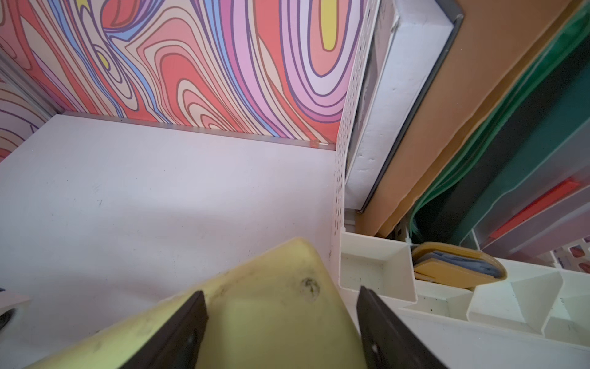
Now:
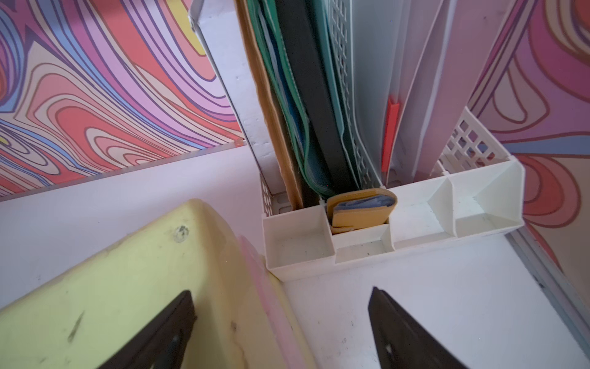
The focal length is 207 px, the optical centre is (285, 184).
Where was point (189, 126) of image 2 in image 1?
[275, 111]
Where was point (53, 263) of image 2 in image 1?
[115, 194]
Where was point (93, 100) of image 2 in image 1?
[202, 56]
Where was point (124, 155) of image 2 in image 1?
[202, 115]
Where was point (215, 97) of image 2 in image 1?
[315, 93]
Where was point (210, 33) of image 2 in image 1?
[403, 39]
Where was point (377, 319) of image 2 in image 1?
on the gripper
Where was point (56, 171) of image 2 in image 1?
[135, 107]
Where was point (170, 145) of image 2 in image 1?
[247, 122]
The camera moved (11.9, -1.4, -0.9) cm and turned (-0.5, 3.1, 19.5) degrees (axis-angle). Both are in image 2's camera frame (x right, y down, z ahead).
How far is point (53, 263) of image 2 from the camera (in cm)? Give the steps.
Same point in image 1: (115, 194)
Lens distortion: small
Without the rotation = (115, 194) rotated by (0.5, -3.1, -19.5) degrees = (110, 253)
Parallax in x = 110 - 53 = 57 px
Pixels from centre = 110 - 285 = -175 px
Depth = (focal length · move right - pixels from centre · move ahead) / parallax = (207 · 11.9 - (-175) · (-0.9)) / 57 = (2463.3 - 157.5) / 57 = 2305.8 / 57 = 40.5 cm
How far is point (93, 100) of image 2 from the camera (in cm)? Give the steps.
Same point in image 1: (202, 56)
Lens distortion: small, but non-square pixels can throw off triangulation
Depth ≈ 39.8 cm
